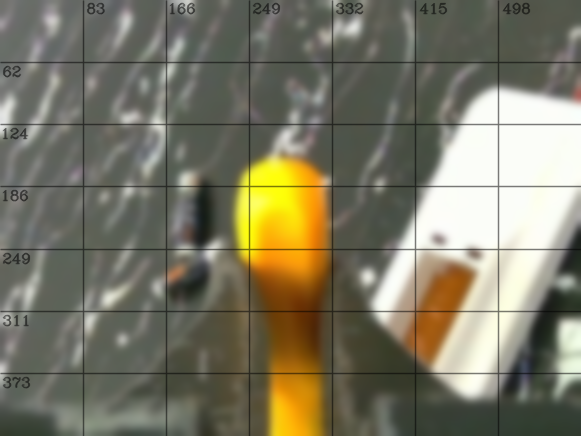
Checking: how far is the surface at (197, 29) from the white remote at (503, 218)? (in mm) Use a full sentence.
The white remote at (503, 218) lies at a distance from the surface at (197, 29) of about 241 mm.
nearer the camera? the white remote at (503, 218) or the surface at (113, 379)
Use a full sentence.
In the depth comparison of the white remote at (503, 218) and the surface at (113, 379), the closer one is the white remote at (503, 218).
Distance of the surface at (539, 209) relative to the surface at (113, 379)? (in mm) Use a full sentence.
The estimated distance from the surface at (539, 209) to the surface at (113, 379) is 211 mm.
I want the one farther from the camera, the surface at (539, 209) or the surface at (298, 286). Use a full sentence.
Measured from the camera, the farther of the surface at (539, 209) and the surface at (298, 286) is the surface at (539, 209).
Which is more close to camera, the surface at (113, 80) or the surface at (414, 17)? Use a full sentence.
Between the surface at (113, 80) and the surface at (414, 17), the one more in the foreground is the surface at (414, 17).
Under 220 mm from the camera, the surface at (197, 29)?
No
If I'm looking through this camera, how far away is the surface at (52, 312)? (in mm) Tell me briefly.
The surface at (52, 312) is at a depth of 388 mm.
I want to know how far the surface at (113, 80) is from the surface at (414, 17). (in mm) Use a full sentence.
As the crow flies, the surface at (113, 80) to the surface at (414, 17) is 213 mm.
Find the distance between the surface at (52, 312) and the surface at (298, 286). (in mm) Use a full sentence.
The real-world distance between the surface at (52, 312) and the surface at (298, 286) is approximately 293 mm.
